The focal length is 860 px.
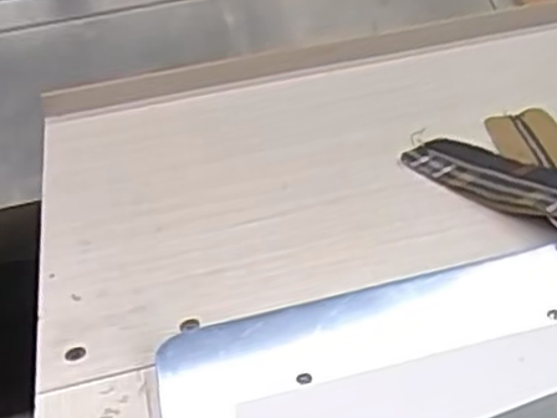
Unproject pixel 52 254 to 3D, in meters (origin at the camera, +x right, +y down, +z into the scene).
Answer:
(-0.155, 0.031, 0.604)

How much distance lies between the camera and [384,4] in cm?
124.2

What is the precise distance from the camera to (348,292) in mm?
525

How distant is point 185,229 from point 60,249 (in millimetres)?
87

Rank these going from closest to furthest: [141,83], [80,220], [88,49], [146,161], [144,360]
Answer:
[144,360], [80,220], [146,161], [141,83], [88,49]

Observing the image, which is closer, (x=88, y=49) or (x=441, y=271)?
(x=441, y=271)

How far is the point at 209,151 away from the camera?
717mm

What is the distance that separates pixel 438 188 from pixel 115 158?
0.911 feet

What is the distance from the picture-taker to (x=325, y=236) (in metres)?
0.582

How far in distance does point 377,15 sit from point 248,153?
59.8 centimetres

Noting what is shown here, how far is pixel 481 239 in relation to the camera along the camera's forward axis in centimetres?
55.4

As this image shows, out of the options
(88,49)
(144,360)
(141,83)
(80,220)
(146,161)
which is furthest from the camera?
(88,49)

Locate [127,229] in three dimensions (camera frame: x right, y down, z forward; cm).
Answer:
(-10.9, 1.5, 62.9)

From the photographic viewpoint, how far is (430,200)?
2.001ft

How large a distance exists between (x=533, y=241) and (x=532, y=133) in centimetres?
18.5

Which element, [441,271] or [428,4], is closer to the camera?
[441,271]

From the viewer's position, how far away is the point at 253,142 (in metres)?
0.727

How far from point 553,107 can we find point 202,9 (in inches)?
23.96

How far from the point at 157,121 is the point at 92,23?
0.444 meters

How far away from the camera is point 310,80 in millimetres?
841

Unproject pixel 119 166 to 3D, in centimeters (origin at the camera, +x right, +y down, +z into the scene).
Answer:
(-13.0, -3.5, 72.0)

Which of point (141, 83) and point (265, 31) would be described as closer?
point (141, 83)

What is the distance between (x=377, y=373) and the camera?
1.525 ft
